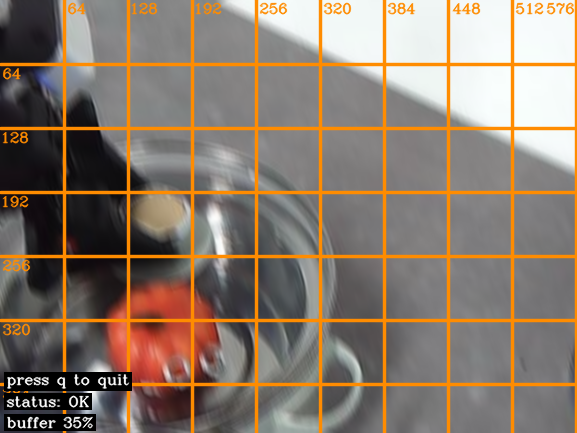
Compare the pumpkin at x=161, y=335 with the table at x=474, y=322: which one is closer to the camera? The pumpkin.
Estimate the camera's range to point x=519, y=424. 57.4 cm.
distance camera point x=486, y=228 73.0 cm.
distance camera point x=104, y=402 51.9 cm.
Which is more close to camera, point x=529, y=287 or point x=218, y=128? Point x=529, y=287.
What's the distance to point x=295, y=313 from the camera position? 52.4 cm.
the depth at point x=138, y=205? 48.2 cm.
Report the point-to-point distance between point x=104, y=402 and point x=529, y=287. 41.2 cm.
